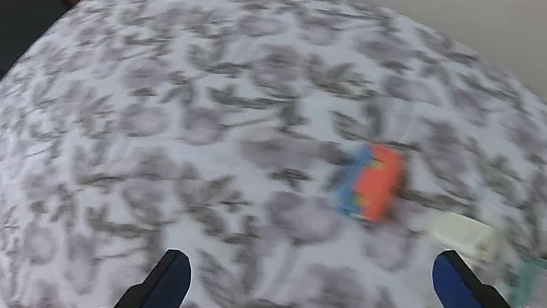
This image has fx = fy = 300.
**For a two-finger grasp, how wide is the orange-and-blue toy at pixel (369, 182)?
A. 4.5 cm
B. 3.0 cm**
A

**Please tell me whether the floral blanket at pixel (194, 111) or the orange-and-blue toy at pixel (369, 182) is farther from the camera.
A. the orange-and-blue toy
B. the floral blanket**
B

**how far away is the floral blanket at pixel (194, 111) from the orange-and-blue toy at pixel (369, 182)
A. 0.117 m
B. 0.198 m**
B

